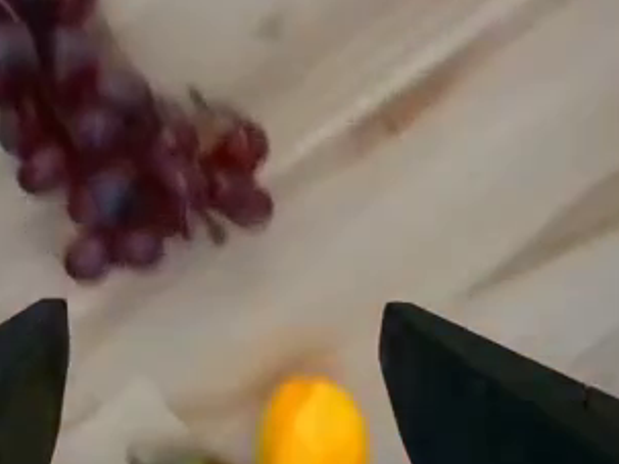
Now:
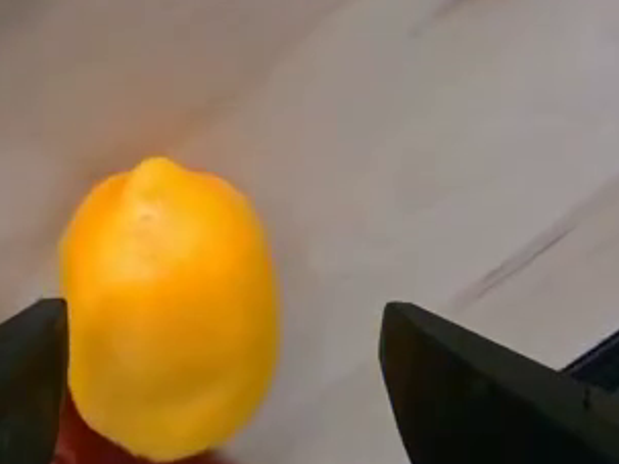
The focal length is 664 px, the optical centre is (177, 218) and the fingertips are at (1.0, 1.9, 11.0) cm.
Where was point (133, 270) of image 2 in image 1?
[306, 442]
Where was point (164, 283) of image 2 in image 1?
[321, 448]
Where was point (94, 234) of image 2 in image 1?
[287, 421]
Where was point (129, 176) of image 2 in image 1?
[313, 390]
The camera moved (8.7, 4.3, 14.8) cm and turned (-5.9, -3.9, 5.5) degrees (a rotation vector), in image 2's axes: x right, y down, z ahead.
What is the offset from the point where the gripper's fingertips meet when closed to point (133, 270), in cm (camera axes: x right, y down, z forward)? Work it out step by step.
In image 1: (306, 442)
Lens distortion: small
With the camera's turn undone = (306, 442) rotated by (5.9, 3.9, -5.5) degrees = (367, 356)
Parallax in x = 367 - 133 = 234 px
Pixels from centre = 367 - 177 = 190 px
Depth = (focal length * move right - pixels from centre * move ahead) / parallax = (664 * 8.7 - 190 * 14.8) / 234 = (5776.8 - 2812) / 234 = 2964.8 / 234 = 12.7 cm
Right of the camera = (x - centre x) * depth / focal length = (133 - 177) * 12.7 / 664 = -0.8 cm
Down from the camera = (y - centre y) * depth / focal length = (270 - 218) * 12.7 / 664 = 1.0 cm
From the fingertips = (right, down, depth) - fingertips = (-0.8, 1.0, 12.7) - (1.0, 1.9, 11.0) = (-1.8, -0.9, 1.7) cm
Between the fingers? no
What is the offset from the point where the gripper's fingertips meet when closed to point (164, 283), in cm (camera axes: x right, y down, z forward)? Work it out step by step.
In image 1: (321, 448)
Lens distortion: small
With the camera's turn undone = (321, 448) rotated by (5.9, 3.9, -5.5) degrees = (382, 361)
Parallax in x = 382 - 164 = 218 px
Pixels from centre = 382 - 177 = 205 px
Depth = (focal length * move right - pixels from centre * move ahead) / parallax = (664 * 8.7 - 205 * 14.8) / 218 = (5776.8 - 3034) / 218 = 2742.8 / 218 = 12.6 cm
Right of the camera = (x - centre x) * depth / focal length = (164 - 177) * 12.6 / 664 = -0.2 cm
Down from the camera = (y - centre y) * depth / focal length = (283 - 218) * 12.6 / 664 = 1.2 cm
From the fingertips = (right, down, depth) - fingertips = (-0.2, 1.2, 12.6) - (1.0, 1.9, 11.0) = (-1.2, -0.7, 1.6) cm
Between the fingers? no
